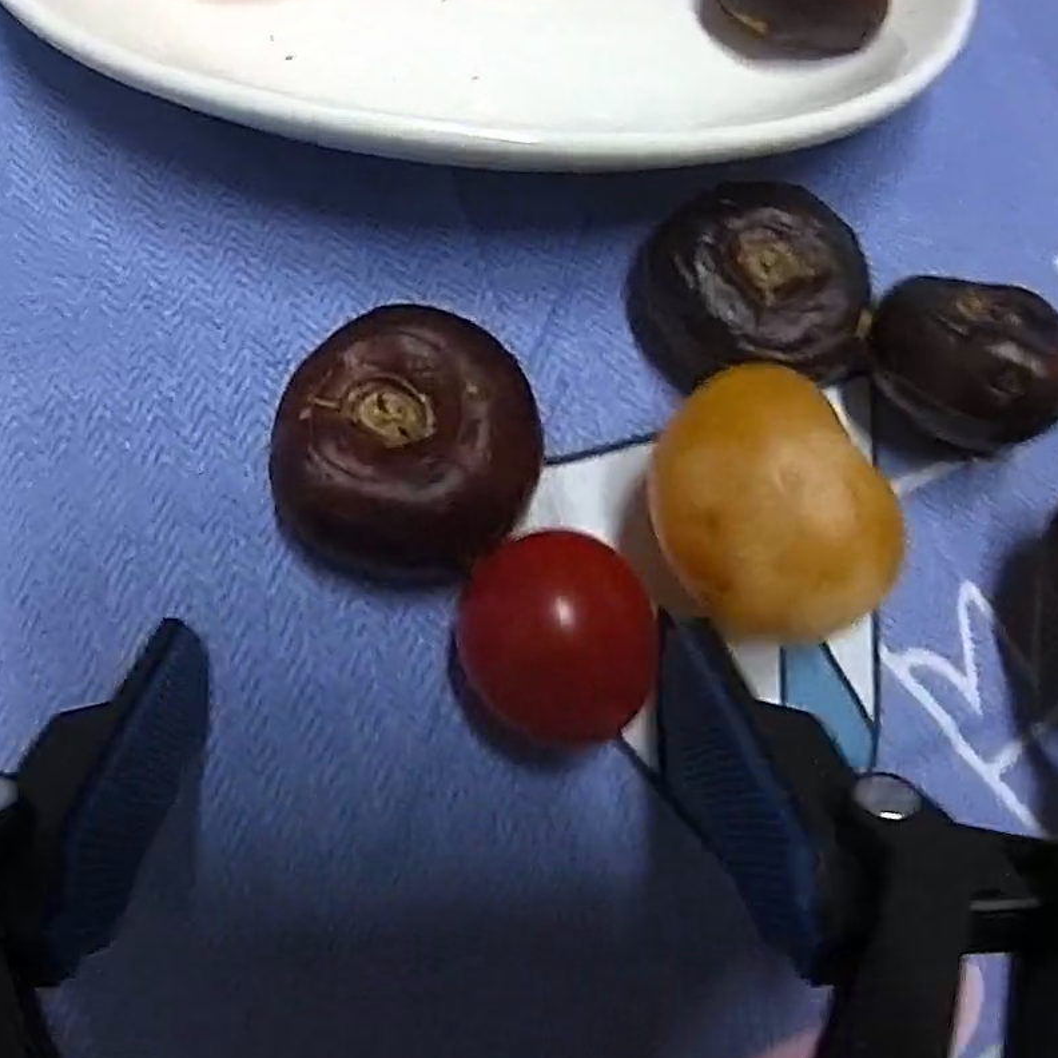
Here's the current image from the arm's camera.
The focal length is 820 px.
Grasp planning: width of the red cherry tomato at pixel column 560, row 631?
Just about 28 millimetres.
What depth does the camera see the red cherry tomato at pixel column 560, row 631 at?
Somewhere near 103 millimetres.
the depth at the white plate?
The camera is 155 millimetres from the white plate.
